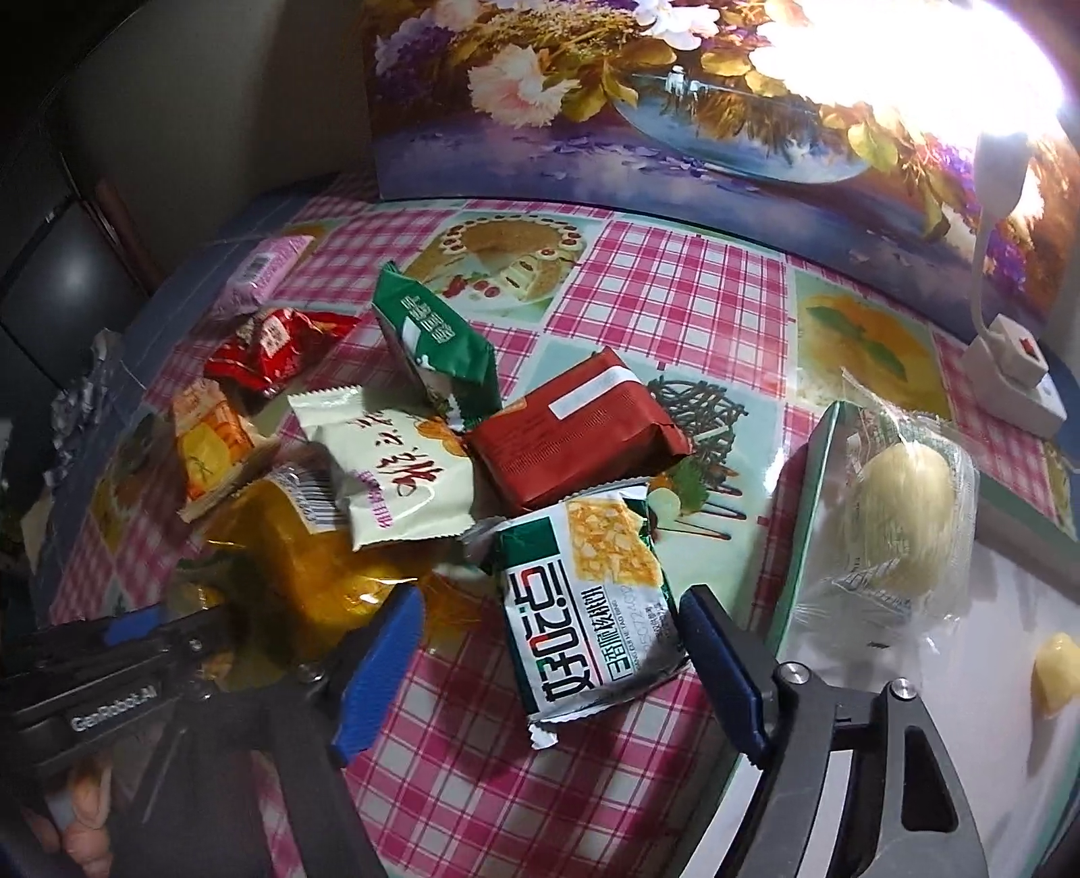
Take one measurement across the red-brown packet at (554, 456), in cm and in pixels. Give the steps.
Physical span ≈ 6.6 cm
Endpoints: (499, 490), (652, 397)
Span in pixels = sqrt((652 - 499)^2 + (490 - 397)^2) = 179 px
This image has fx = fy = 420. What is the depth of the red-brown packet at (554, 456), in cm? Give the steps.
Depth = focal length * physical span / span in pixels = 420 * 6.6 / 179 = 15.5 cm
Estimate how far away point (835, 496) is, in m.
0.135
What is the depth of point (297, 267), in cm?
28.3
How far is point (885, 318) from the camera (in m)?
0.190
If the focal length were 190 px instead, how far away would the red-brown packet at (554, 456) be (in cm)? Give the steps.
Depth = focal length * physical span / span in pixels = 190 * 6.6 / 179 = 7.0 cm
